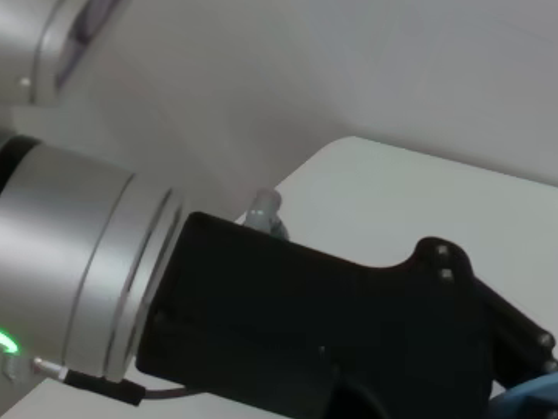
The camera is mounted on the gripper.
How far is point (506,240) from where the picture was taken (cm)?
58.6 cm

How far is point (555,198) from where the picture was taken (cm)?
59.2 cm

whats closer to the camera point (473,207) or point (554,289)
point (554,289)

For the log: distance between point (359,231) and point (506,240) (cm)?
13.2 cm

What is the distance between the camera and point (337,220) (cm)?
71.5 cm

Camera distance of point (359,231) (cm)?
68.6 cm

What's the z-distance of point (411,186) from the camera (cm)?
69.9 cm

